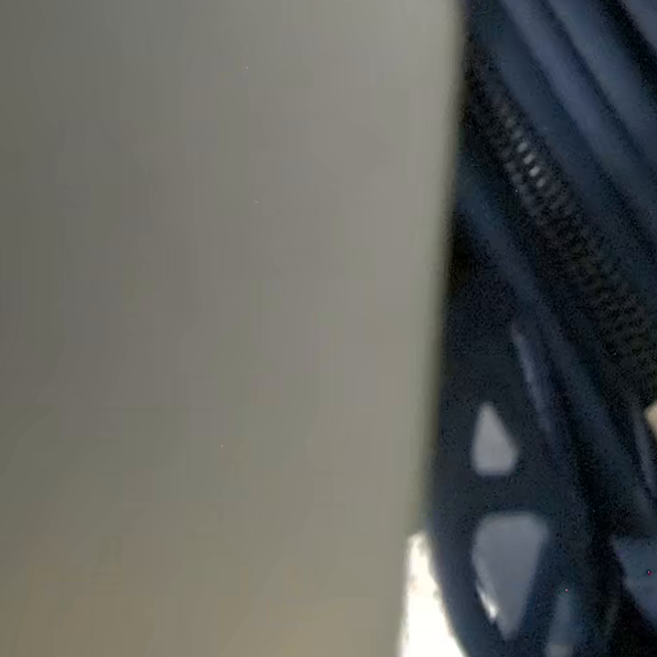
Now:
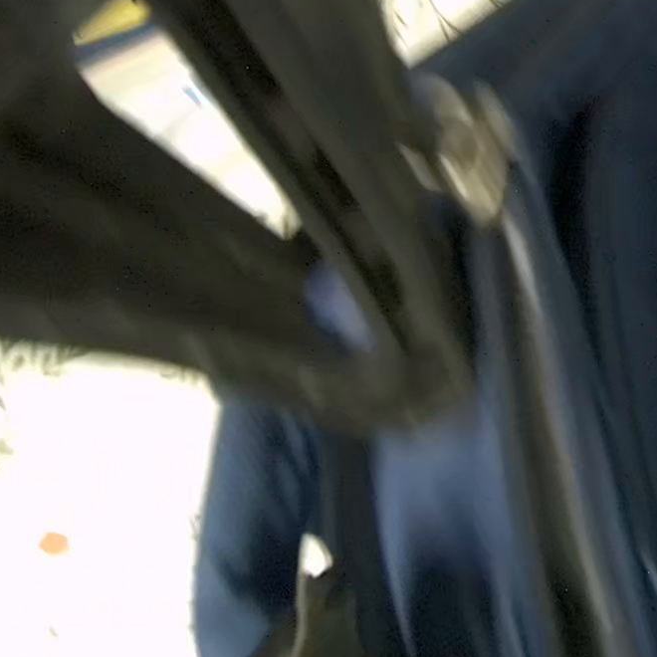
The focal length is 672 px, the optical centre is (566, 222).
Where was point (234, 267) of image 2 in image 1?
moved
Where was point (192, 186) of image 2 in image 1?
moved
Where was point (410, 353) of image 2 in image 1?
moved
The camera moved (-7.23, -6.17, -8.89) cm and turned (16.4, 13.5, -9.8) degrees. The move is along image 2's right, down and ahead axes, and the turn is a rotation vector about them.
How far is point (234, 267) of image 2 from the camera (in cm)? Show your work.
In image 1: it moved, so can't triangulate
Depth by eye ≈ 8.7 cm
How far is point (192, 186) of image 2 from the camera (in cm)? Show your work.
In image 1: it moved, so can't triangulate
Depth by eye ≈ 9.2 cm
